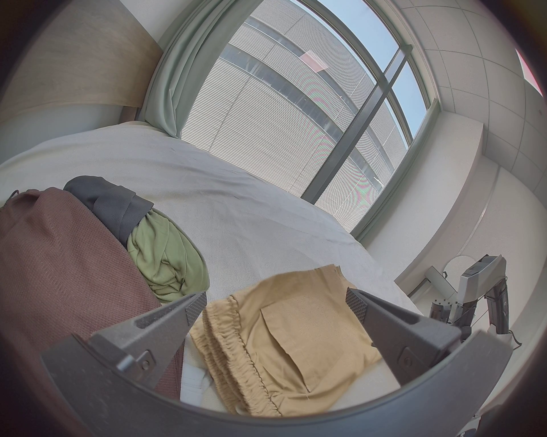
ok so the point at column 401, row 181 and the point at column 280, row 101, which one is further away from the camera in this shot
The point at column 401, row 181 is the farther one.

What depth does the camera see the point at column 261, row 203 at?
Around 61.8 centimetres.

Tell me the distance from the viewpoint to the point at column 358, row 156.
Roughly 139.5 centimetres from the viewpoint.

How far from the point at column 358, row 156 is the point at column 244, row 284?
Roughly 170.9 centimetres.

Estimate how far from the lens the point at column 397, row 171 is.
About 155.7 centimetres from the camera.

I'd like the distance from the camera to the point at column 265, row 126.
Somewhere near 104.0 centimetres.

